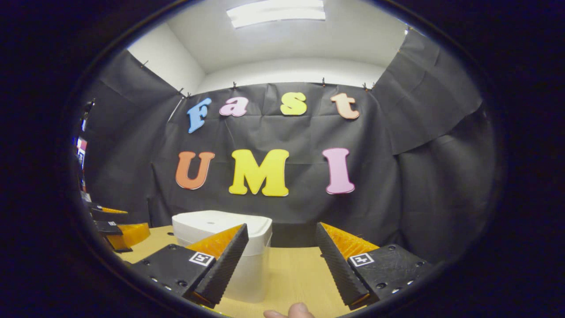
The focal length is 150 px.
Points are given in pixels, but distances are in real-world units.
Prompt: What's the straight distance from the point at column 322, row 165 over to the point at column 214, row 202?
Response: approximately 0.702 m

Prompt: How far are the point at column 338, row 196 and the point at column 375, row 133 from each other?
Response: approximately 0.549 m

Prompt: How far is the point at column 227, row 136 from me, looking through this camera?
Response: approximately 0.903 m

